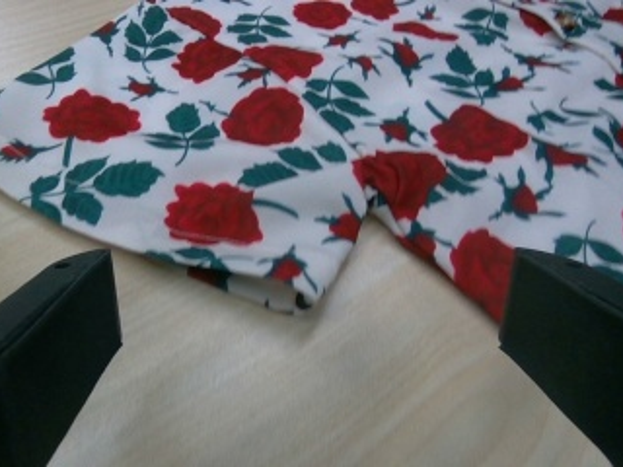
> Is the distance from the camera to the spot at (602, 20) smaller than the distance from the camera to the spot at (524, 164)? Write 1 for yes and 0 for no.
0
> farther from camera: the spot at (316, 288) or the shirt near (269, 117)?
The shirt near (269, 117), by depth.
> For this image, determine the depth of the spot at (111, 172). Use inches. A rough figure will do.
6 inches or so.
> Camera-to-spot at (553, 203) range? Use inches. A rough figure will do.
It's 6 inches away.
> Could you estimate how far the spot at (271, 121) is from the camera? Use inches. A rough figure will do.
Estimated at 7 inches.
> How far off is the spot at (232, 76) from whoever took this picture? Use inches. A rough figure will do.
Estimated at 7 inches.
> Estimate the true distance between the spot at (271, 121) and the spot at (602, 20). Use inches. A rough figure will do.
Roughly 8 inches in a straight line.
